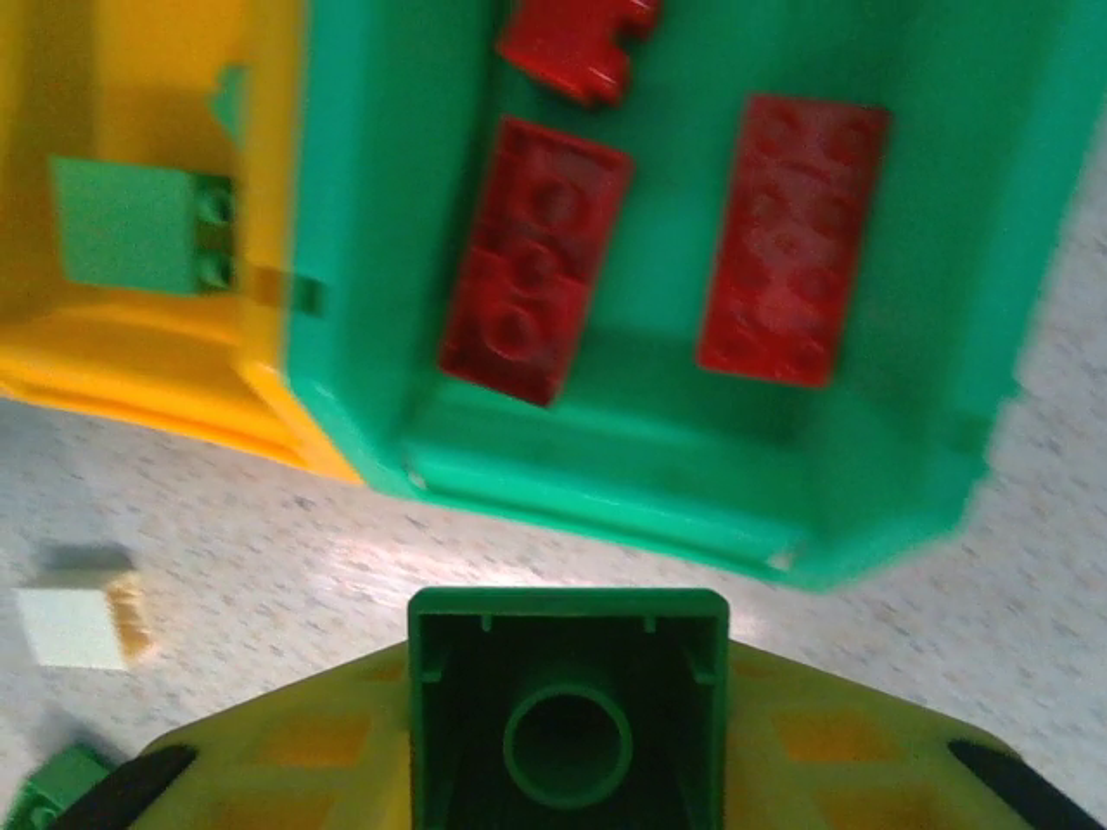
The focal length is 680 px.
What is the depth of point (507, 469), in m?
0.16
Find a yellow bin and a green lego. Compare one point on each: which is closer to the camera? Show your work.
Yellow bin: pixel (106, 78), depth ≈ 19.5 cm
Green lego: pixel (147, 229), depth ≈ 17.1 cm
Comparison: 17.1 < 19.5
Closer: green lego
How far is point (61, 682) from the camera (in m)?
0.27
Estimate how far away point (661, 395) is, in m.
0.19
